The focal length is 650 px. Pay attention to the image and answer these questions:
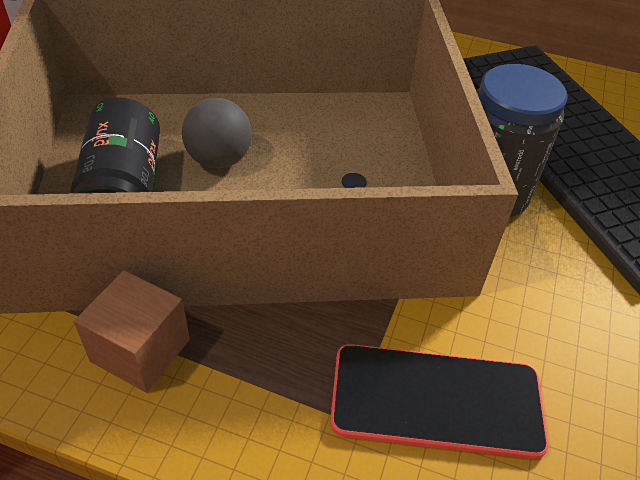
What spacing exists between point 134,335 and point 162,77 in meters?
0.354

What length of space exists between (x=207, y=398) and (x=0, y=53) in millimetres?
340

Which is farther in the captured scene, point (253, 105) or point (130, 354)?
point (253, 105)

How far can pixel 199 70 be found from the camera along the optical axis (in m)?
0.696

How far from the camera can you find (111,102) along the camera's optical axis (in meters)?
0.593

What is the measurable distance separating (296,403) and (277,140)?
29.8 centimetres

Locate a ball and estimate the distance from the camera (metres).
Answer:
[216, 133], 0.589 metres

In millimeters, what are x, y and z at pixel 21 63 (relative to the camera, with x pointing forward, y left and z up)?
(571, 263, 156)

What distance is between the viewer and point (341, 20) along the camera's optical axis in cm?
66.6

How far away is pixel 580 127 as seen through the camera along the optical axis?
2.267 feet

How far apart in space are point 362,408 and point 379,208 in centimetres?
14.4

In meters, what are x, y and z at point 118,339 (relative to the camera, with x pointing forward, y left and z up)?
(0.441, 0.137, -0.068)

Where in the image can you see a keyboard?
[587, 164]

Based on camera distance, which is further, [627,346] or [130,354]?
[627,346]

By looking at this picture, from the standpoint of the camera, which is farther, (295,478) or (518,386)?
(518,386)

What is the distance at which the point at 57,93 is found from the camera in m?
0.671

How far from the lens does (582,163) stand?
0.647 metres

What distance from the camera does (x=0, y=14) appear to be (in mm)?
976

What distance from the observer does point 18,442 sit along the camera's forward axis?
0.454 metres
